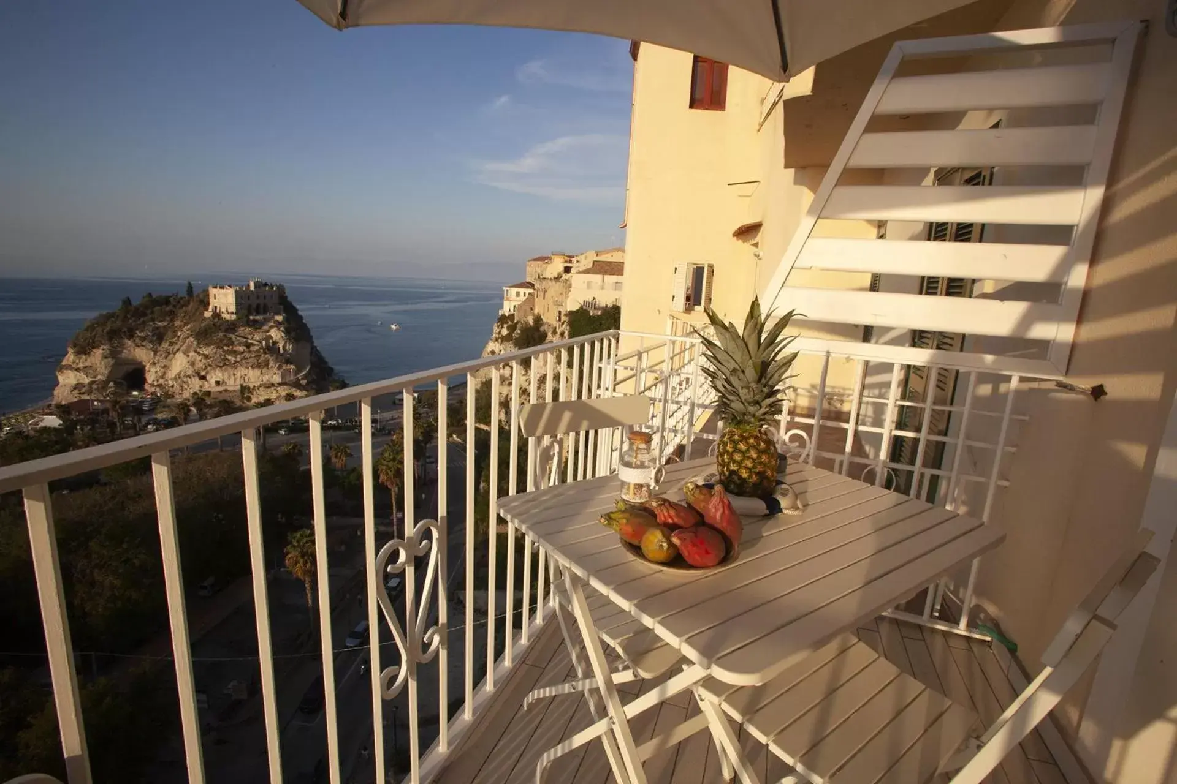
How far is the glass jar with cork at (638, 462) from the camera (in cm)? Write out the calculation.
Opposite edges: (641, 430), (641, 503)
True size ≈ 21.1 cm
Apparent size = 503 - 430 = 73 px
Focal length ≈ 540 px
Distance from the camera = focal length * true size / apparent size = 540 * 21.1 / 73 = 156.1 cm
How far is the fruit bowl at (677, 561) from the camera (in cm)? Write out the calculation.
Opposite edges: (623, 548), (739, 556)
True size ≈ 27.4 cm
Apparent size = sqrt((739 - 623)^2 + (556 - 548)^2) = 116 px
Distance from the camera = focal length * true size / apparent size = 540 * 27.4 / 116 = 127.6 cm
